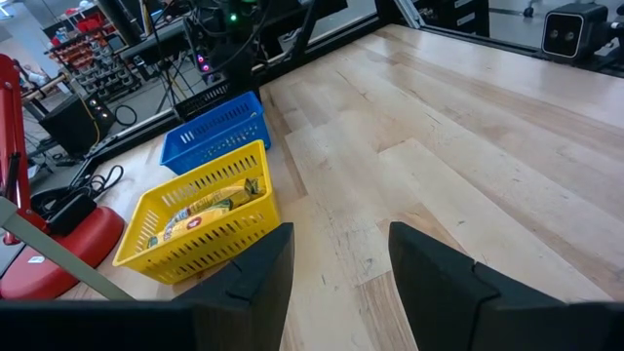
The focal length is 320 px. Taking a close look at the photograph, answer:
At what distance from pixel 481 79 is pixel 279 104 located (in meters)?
0.327

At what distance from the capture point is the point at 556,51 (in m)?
0.349

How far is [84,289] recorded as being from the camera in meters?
0.360

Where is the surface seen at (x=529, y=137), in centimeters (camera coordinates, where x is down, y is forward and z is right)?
(-3.7, 28.6, 19.7)

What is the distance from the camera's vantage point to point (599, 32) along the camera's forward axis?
12.34 inches

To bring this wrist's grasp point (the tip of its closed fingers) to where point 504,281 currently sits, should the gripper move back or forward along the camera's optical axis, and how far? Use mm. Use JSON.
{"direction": "back", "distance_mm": 44}

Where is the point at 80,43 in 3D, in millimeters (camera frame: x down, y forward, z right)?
(-2139, 4934, -3707)

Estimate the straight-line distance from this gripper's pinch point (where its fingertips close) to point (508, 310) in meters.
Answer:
0.062

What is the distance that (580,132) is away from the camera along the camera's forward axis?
0.883 feet

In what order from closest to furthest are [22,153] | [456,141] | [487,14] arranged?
[456,141] → [22,153] → [487,14]

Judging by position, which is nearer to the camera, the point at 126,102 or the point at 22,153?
the point at 22,153

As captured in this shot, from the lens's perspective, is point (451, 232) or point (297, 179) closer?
point (451, 232)

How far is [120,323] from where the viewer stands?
0.114ft

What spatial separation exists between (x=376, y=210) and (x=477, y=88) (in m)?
0.217

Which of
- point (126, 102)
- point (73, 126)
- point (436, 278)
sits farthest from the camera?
point (126, 102)

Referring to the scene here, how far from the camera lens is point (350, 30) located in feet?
2.328

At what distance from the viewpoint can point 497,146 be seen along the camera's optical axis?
0.958ft

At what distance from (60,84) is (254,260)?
6065 mm

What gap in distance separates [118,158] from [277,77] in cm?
38.7

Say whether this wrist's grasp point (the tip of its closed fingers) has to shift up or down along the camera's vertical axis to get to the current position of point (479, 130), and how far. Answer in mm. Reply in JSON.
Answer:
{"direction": "up", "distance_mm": 68}

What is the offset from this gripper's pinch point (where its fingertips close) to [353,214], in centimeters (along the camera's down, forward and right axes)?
(1.5, 18.4, 2.6)

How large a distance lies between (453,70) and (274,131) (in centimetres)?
27.2

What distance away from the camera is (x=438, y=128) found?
0.346 meters

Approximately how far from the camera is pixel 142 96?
5183 mm

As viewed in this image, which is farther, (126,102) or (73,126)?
(126,102)

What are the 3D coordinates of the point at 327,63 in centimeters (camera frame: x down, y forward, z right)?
(-23.6, 64.8, 2.5)

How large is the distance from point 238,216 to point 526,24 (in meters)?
2.789
